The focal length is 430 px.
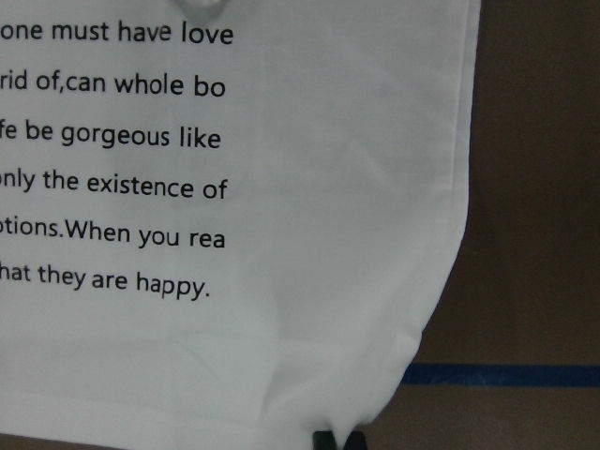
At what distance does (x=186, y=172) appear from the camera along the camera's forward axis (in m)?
0.195

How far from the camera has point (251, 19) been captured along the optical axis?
0.614 ft

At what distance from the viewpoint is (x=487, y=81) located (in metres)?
0.183

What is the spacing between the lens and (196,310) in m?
0.201

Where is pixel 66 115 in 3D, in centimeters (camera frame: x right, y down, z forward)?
(-10.8, -5.0, 19.9)

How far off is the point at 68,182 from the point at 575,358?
0.242 metres

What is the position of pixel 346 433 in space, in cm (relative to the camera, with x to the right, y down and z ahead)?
(1.7, 8.1, 16.6)

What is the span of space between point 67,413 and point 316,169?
170 millimetres

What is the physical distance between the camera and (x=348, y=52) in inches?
7.29

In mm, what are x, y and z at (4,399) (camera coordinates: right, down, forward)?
(-148, 88, 214)

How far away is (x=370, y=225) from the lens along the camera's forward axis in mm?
190

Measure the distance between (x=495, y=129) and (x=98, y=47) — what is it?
17.8 centimetres

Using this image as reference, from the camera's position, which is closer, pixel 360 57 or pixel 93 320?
pixel 360 57

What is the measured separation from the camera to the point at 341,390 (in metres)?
0.177

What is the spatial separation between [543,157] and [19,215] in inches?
9.38

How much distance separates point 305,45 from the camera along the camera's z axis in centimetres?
18.6

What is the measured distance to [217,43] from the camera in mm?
190

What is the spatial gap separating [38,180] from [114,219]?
4.1 centimetres

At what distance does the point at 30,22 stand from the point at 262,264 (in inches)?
6.00
